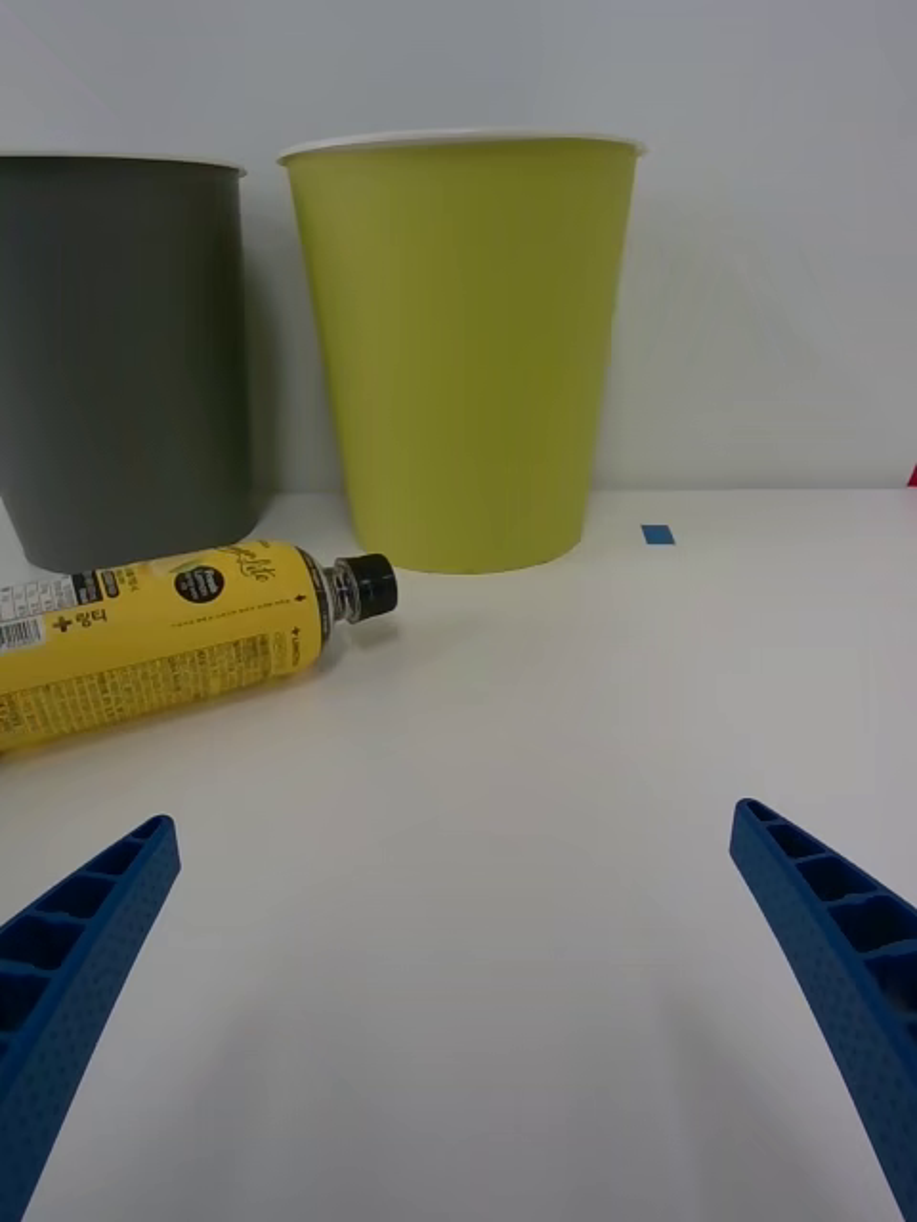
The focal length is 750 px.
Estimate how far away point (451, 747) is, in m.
0.307
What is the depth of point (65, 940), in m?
0.115
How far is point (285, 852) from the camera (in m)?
0.255
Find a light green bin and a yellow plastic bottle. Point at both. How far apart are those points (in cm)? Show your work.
Light green bin: pixel (467, 325), depth ≈ 39.5 cm
Yellow plastic bottle: pixel (100, 646), depth ≈ 29.2 cm
Gap in the image plane ≈ 22.0 cm
Depth gap = 39.5 - 29.2 = 10.3 cm
Straight-line distance = sqrt(gap in the image plane^2 + depth gap^2) = sqrt(22.0^2 + 10.3^2) = 24.3 cm
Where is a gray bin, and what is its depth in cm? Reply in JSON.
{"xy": [123, 319], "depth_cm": 41.6}
